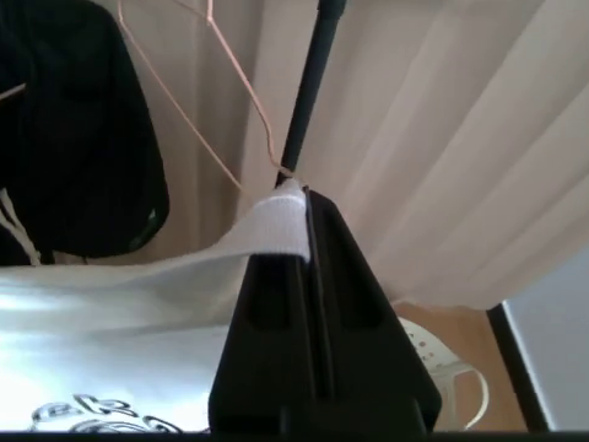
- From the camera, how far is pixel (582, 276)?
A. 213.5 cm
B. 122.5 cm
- B. 122.5 cm
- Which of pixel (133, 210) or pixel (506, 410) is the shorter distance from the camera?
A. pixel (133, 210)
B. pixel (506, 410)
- A. pixel (133, 210)
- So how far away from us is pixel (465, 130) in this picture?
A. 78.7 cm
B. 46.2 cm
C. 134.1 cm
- A. 78.7 cm
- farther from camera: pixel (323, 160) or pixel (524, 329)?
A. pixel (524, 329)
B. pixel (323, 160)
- A. pixel (524, 329)
